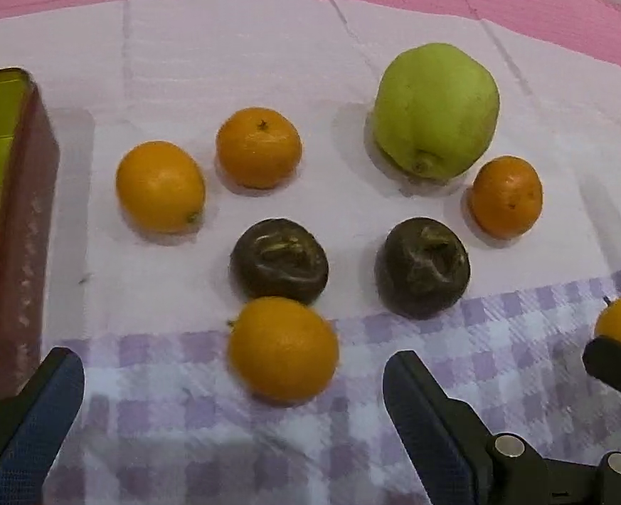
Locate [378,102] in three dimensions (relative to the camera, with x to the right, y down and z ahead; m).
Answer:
(0.036, -0.074, 0.209)

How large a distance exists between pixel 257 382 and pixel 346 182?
113 millimetres

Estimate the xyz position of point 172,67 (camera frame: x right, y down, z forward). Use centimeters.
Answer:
(-7.8, -10.9, 23.1)

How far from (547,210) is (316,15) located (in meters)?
0.204

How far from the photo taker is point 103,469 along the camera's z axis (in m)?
0.135

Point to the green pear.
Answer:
[438, 110]

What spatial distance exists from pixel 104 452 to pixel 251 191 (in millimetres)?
131

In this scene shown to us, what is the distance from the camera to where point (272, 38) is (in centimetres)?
25.9

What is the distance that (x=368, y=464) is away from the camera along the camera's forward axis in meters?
0.158

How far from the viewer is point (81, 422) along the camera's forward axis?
0.141m

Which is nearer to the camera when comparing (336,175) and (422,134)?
(422,134)

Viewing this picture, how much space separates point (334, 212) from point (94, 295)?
0.115m

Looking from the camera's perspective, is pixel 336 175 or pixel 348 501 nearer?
pixel 348 501

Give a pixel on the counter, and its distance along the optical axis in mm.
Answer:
[230,52], 246 mm

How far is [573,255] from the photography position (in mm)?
231

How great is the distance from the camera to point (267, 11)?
27.4 cm

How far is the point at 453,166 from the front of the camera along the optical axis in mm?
202

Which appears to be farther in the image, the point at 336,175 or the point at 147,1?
the point at 147,1

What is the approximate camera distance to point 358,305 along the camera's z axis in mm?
188
